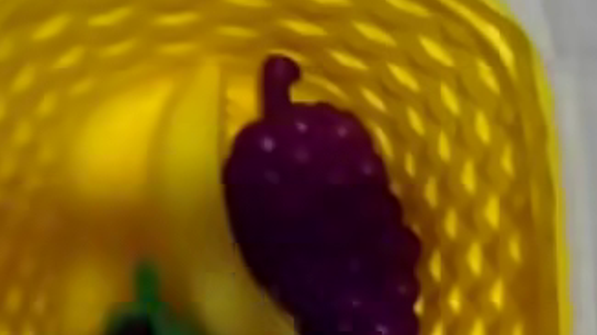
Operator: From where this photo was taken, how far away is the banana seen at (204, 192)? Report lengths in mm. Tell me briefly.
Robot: Estimated at 257 mm.
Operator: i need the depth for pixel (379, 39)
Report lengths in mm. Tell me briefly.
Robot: It's about 258 mm away.
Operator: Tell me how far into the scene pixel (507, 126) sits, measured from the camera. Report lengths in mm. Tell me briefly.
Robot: Roughly 235 mm.
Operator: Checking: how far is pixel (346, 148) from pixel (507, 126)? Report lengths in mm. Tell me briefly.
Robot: Estimated: 59 mm.
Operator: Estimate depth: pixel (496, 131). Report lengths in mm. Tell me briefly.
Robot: 240 mm, roughly.
